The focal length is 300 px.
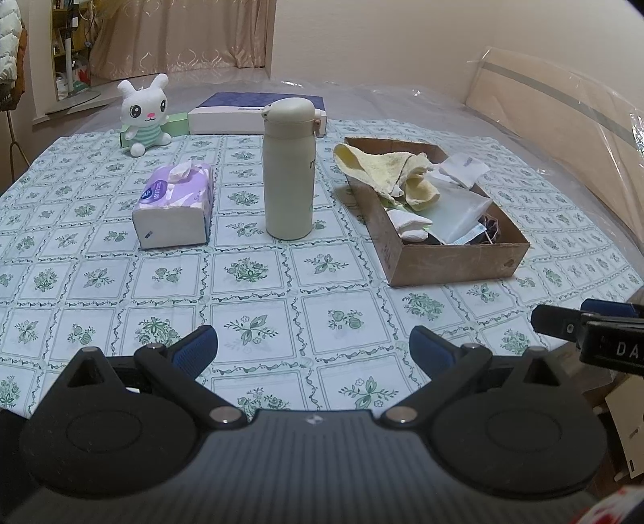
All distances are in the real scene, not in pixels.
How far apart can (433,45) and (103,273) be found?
180.6 centimetres

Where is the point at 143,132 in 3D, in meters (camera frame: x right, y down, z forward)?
(-0.392, -0.282, 0.568)

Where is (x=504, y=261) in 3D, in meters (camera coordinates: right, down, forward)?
(0.262, 0.007, 0.355)

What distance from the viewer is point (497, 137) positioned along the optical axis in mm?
1064

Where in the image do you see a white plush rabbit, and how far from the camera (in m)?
(145, 111), 0.531 m

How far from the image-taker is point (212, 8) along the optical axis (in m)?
1.464

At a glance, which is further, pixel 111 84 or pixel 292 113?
pixel 111 84

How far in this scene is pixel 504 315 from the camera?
1.084ft

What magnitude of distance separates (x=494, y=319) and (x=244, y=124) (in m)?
0.669

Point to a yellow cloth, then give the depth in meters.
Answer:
[387,171], 0.450 meters

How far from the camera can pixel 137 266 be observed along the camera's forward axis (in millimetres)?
337

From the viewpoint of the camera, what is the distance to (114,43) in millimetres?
1393

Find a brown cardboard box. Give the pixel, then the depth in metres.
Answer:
(455, 262), 0.343 metres

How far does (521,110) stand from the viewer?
3.774 feet

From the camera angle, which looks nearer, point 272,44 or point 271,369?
point 271,369

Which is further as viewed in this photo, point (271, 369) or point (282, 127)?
point (282, 127)

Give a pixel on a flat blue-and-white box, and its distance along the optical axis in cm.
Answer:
[254,113], 66.4 cm

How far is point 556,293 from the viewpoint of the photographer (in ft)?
1.234

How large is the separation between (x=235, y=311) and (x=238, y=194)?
245 mm

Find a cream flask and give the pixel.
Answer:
[289, 169]

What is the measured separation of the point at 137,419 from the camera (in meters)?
0.051

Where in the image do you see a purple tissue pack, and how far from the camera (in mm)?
(175, 206), 336 mm

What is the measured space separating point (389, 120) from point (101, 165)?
0.846 m
